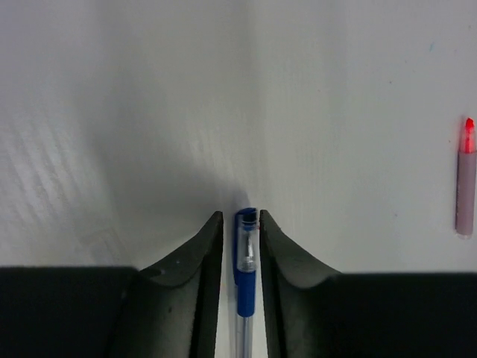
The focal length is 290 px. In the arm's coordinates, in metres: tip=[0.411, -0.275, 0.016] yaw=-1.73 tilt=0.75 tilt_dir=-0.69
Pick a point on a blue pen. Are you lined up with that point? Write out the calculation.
Blue pen: at (246, 261)
Going straight down, the gripper lands at: (239, 216)
Offset right in the image: about 0.001 m
Offset up in the image: about -0.022 m
Image right, in the arm's axes = (cos(yaw), sin(yaw)) = (cos(-1.73), sin(-1.73)) = (-0.159, -0.987)
Image up, in the arm's axes = (-sin(yaw), cos(yaw)) = (0.987, -0.159)
Move = offset right * image right + offset up * image up = 0.001 * (-0.159, -0.987) + (-0.022) * (0.987, -0.159) = (-0.022, 0.003) m
Goal = tip + move = (0.411, -0.275) + (-0.022, 0.003) = (0.389, -0.272) m
Distance to move = sqrt((-0.022)^2 + 0.003^2) = 0.022 m
Lined up (within 0.02 m)? 0.022 >= 0.02, so no
